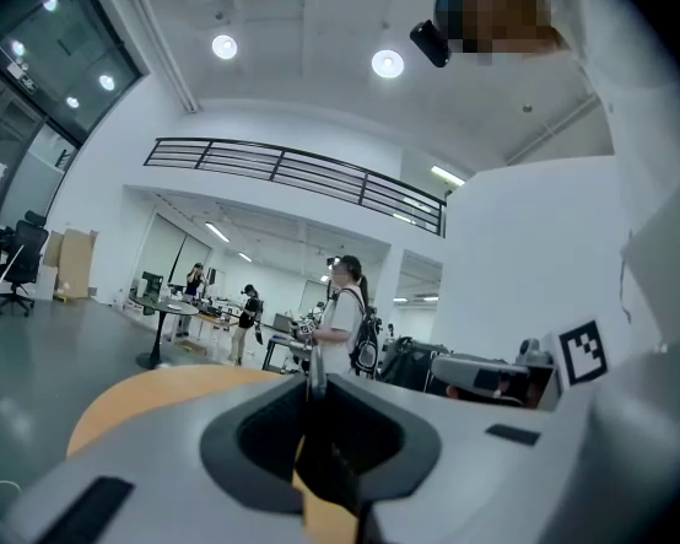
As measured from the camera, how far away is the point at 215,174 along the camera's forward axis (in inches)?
91.59

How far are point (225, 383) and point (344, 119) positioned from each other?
423.8 centimetres

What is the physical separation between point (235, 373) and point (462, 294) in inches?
102.29

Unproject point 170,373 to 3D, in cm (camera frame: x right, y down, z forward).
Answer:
(-58.9, 35.6, 43.5)

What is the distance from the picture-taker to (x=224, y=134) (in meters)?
2.679

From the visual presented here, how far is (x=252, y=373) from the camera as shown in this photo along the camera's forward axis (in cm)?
71.8

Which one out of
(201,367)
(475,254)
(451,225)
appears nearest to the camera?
(201,367)

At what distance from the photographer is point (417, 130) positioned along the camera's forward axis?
2.955 m

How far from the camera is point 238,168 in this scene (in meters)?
2.616

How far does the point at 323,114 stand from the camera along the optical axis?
3.004 meters

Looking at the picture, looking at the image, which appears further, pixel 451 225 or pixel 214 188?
pixel 451 225

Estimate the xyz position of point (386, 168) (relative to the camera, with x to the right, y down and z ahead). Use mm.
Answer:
(856, -1866, 3132)

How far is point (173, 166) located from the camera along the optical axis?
7.615ft

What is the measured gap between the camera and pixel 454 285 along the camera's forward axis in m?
2.402

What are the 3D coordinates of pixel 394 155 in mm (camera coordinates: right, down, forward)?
(1080, -2238, 3238)

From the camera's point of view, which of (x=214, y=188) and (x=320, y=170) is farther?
(x=320, y=170)

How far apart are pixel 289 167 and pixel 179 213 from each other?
3.213m

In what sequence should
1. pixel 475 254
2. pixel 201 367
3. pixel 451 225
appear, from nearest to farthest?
pixel 201 367
pixel 475 254
pixel 451 225

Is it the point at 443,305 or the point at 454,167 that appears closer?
the point at 443,305

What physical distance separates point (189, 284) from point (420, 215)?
4.412m

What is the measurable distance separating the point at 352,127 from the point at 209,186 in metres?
2.862

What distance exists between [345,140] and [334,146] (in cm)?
29.0

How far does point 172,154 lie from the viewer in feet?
7.795
